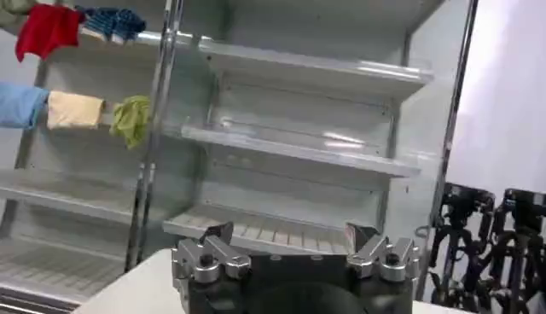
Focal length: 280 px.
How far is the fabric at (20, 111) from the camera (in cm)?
115.4
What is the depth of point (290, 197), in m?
1.40
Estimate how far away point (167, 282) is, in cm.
53.1
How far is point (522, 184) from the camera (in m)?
1.58
